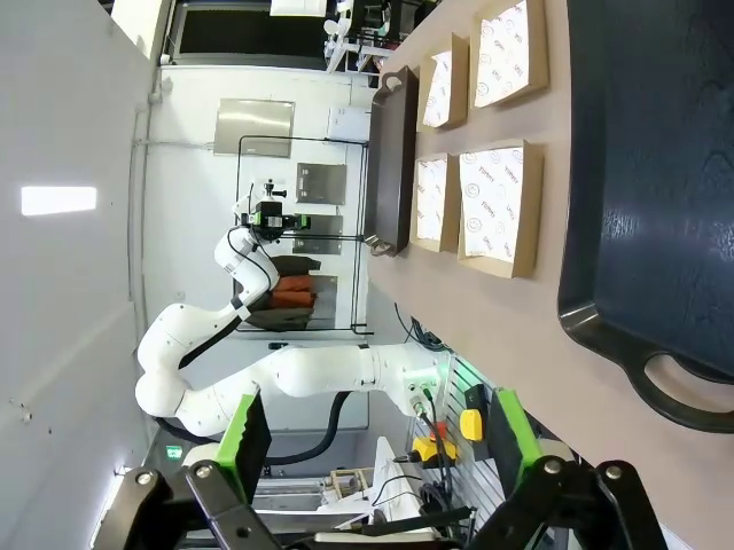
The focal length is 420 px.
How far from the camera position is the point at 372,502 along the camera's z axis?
3.461 feet

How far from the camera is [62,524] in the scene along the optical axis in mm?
1882

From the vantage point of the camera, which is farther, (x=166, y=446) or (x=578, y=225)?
(x=166, y=446)

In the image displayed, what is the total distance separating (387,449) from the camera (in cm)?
120.8

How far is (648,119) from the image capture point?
0.811 ft

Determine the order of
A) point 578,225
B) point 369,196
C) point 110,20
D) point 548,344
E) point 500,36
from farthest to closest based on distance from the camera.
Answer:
1. point 110,20
2. point 369,196
3. point 500,36
4. point 548,344
5. point 578,225

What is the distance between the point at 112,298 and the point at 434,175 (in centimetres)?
350.2

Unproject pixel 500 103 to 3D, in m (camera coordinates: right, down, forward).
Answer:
(0.166, -0.226, 0.469)

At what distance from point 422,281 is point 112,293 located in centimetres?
341.3

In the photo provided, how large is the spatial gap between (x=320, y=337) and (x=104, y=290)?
2263mm

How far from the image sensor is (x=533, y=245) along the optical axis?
0.412 meters

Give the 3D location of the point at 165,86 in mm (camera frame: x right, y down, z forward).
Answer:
(-2153, -2107, 3716)

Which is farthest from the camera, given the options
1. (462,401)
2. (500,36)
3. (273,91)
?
(273,91)

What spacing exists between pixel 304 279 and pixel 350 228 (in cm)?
72.9

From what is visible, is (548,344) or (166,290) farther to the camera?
(166,290)

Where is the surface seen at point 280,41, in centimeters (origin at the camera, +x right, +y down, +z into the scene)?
(-96.1, -265.9, 395.6)

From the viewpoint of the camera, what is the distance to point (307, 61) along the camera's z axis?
405.3 cm

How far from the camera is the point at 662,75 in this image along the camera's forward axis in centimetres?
22.5

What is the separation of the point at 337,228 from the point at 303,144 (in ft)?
3.124

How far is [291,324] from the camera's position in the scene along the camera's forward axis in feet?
13.684

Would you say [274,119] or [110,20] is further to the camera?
[274,119]

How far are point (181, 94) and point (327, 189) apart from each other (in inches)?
74.97

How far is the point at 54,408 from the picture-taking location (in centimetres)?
208.9
